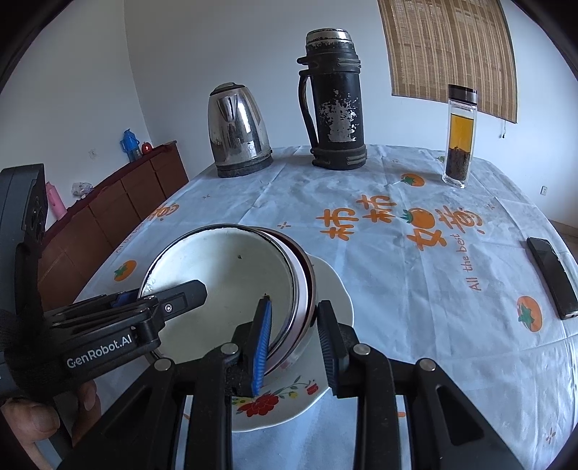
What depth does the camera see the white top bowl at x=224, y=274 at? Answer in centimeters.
17.4 cm
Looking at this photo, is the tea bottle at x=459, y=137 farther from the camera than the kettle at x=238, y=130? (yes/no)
no
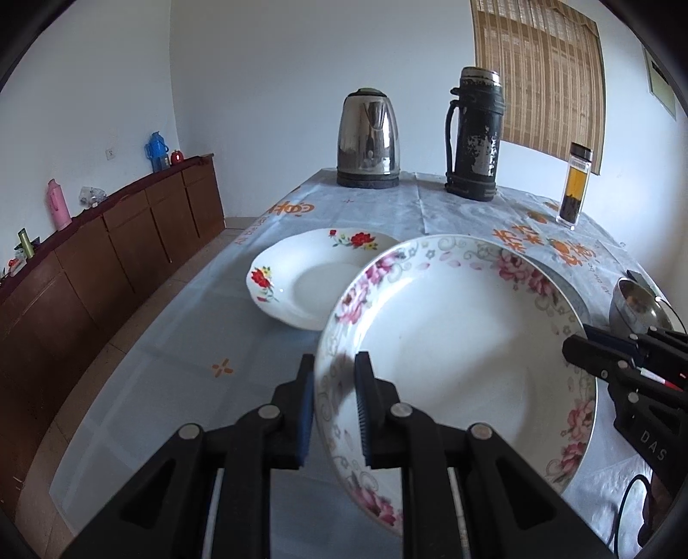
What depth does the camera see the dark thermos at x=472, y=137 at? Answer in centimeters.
45.0 cm
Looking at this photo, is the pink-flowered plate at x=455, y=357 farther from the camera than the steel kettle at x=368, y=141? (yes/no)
no
